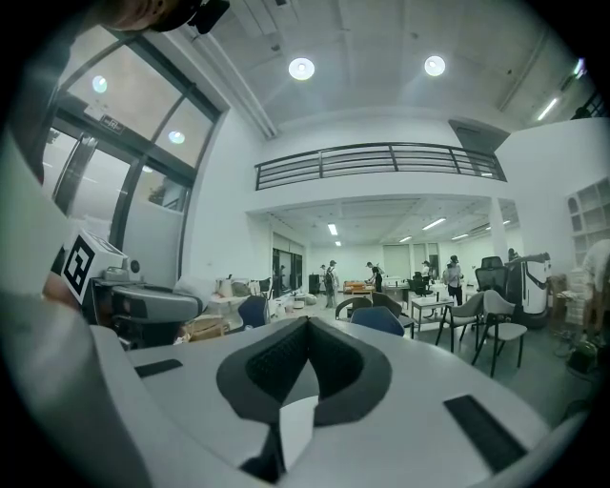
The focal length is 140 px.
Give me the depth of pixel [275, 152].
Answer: 12.5 feet or so.
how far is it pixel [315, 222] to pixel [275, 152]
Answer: Roughly 8.5 feet.
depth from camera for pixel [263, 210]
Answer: Its depth is about 11.0 feet.
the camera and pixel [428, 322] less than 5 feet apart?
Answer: nope
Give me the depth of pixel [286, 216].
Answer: About 14.7 feet from the camera.
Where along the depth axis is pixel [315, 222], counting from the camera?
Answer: I'd estimate 16.3 feet.
